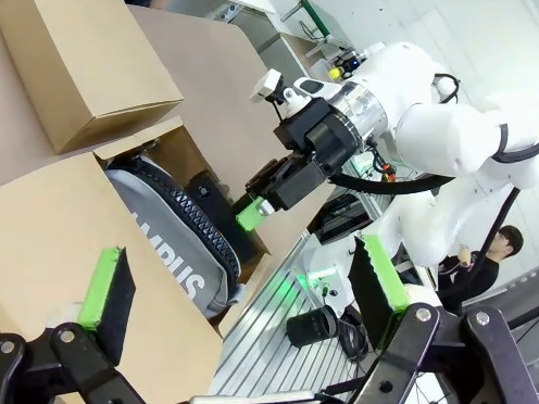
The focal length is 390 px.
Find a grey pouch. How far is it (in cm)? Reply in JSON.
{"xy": [192, 248], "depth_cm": 41.1}
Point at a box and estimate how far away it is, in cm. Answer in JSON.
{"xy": [98, 84], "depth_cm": 43.3}
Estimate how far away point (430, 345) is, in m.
0.084
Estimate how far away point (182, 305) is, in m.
0.364
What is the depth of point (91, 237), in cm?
31.9
